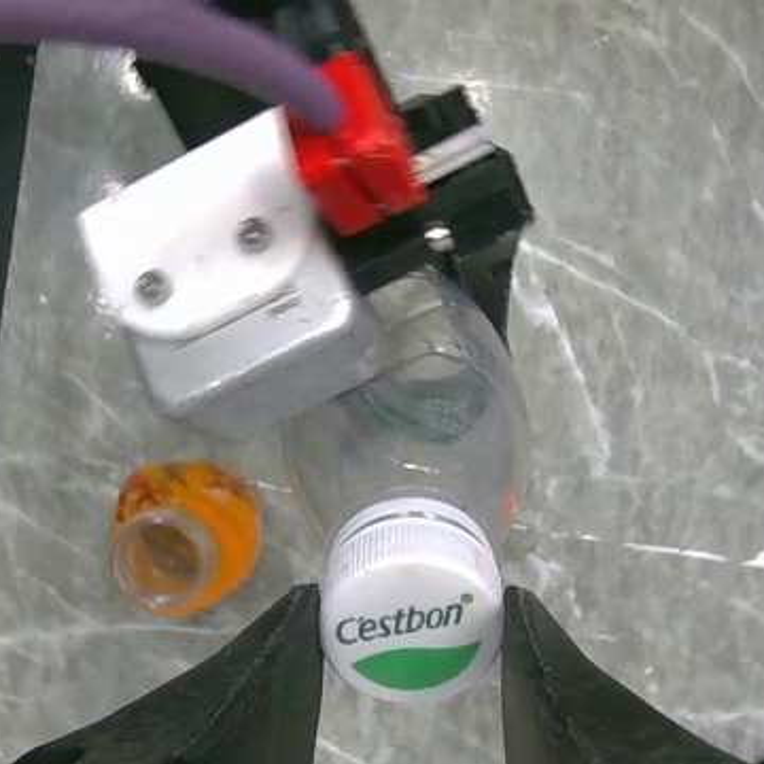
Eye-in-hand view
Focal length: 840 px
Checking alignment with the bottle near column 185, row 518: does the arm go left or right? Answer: left
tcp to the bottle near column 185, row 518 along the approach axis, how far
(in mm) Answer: 117
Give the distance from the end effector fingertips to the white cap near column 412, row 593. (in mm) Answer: 12
